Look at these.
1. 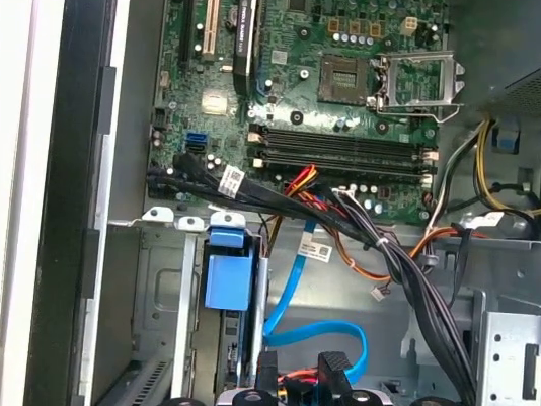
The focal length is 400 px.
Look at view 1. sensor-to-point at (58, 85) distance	18.2 cm
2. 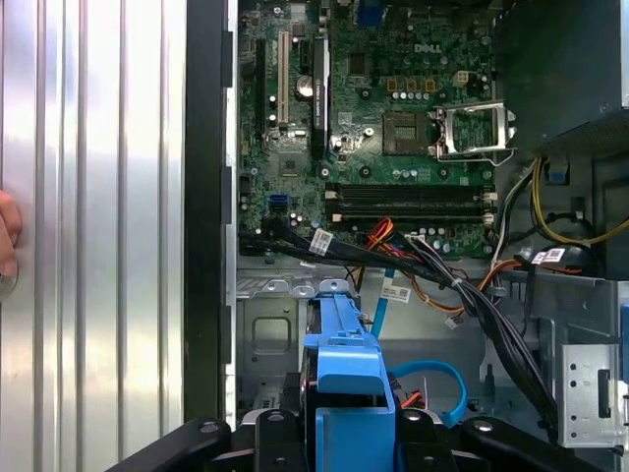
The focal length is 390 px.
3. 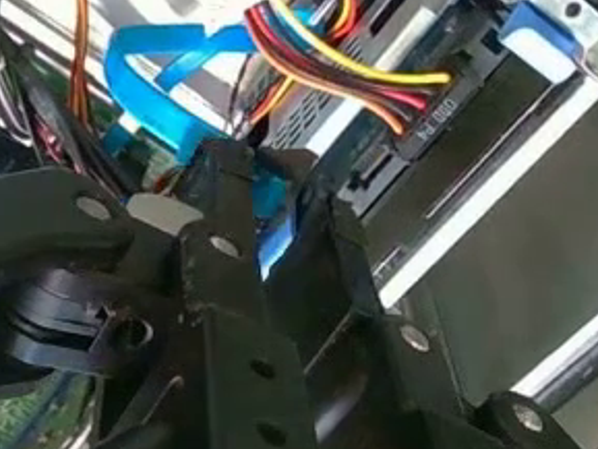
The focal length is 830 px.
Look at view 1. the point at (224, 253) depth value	20.1 cm
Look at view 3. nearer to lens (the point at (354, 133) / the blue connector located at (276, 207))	the blue connector located at (276, 207)
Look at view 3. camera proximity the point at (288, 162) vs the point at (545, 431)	the point at (545, 431)
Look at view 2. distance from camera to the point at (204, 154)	20.9 cm
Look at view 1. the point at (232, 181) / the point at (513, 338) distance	18.4 cm
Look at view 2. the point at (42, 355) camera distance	37.5 cm
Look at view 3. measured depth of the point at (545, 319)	25.8 cm
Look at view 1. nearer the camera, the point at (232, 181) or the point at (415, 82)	the point at (232, 181)
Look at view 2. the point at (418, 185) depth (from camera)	36.8 cm
